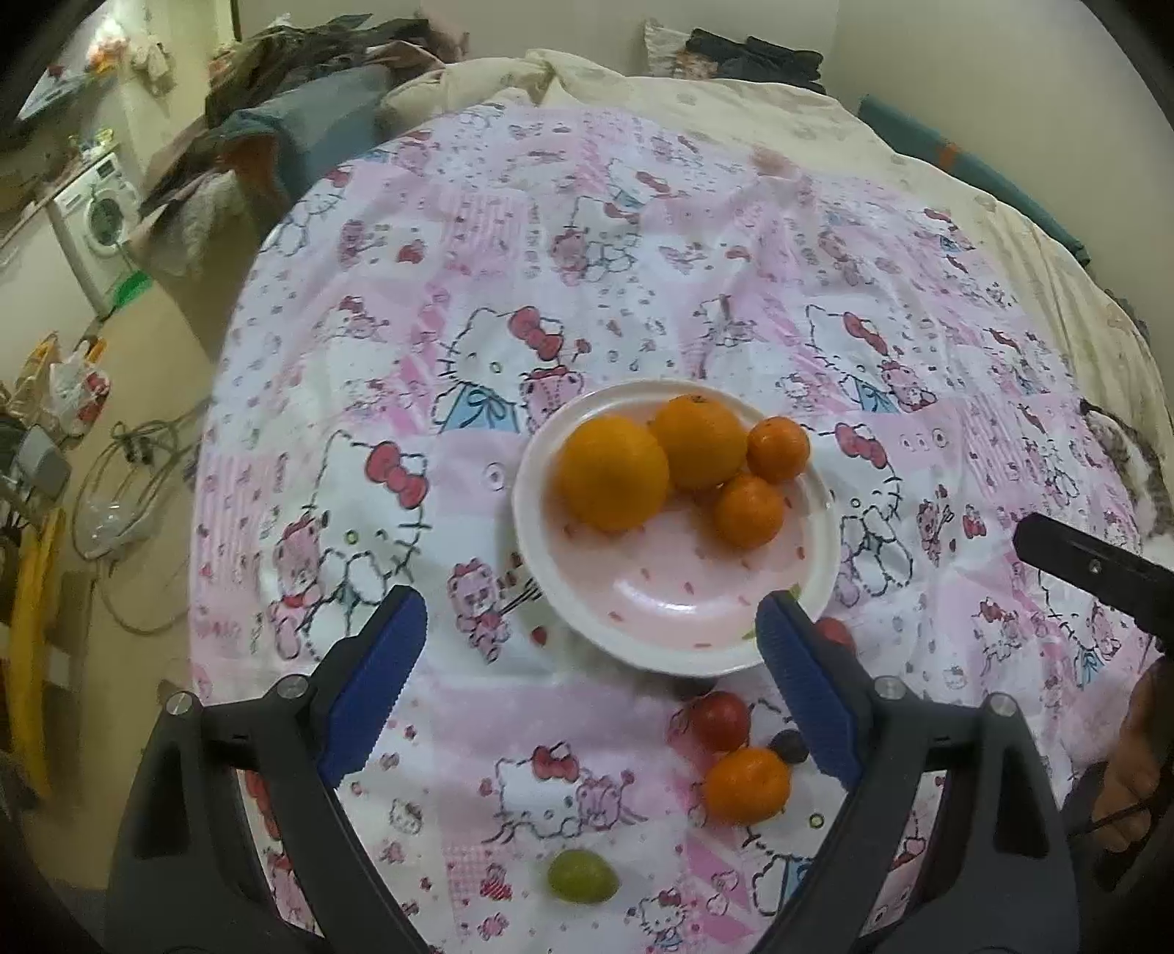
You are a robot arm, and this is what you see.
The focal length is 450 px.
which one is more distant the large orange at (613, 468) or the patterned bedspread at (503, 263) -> patterned bedspread
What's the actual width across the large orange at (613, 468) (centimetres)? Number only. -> 5.9
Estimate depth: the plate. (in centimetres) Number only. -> 24.5
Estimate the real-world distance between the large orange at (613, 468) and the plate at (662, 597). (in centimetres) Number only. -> 7.9
